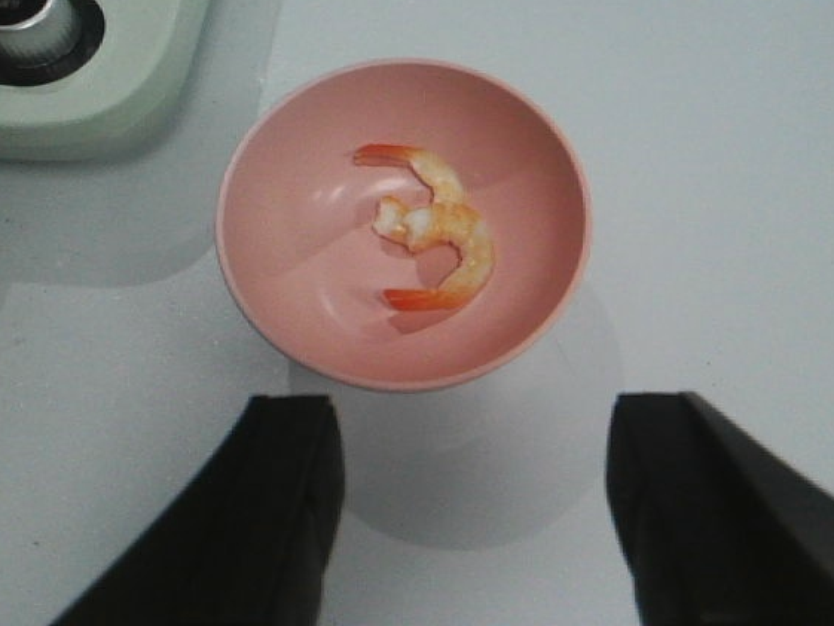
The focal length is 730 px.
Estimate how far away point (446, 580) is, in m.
0.269
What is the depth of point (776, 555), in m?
0.078
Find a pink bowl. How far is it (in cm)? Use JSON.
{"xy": [305, 262], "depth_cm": 30.7}
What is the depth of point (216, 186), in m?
0.338
